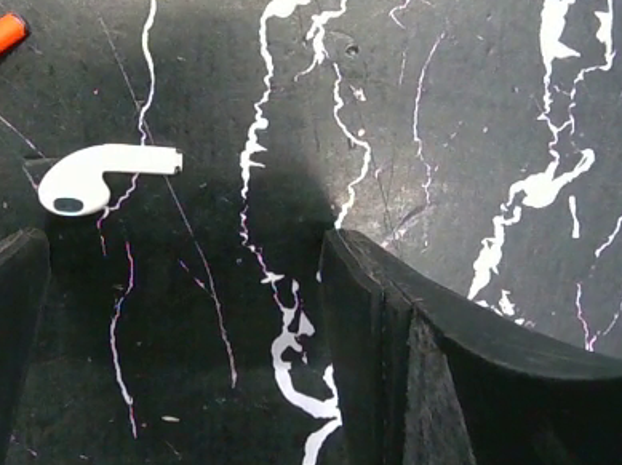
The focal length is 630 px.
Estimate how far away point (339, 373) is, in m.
0.133
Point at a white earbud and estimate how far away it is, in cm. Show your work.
Location: (74, 189)
Endpoints: (41, 204), (157, 147)
Size in the image = √((157 - 41)² + (204 - 147)²) = 129 px
Actual size ≈ 3.1 cm
Depth = focal length × actual size / size in the image = 630 × 3.1 / 129 = 15.1 cm
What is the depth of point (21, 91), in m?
0.145
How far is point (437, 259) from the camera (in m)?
0.160
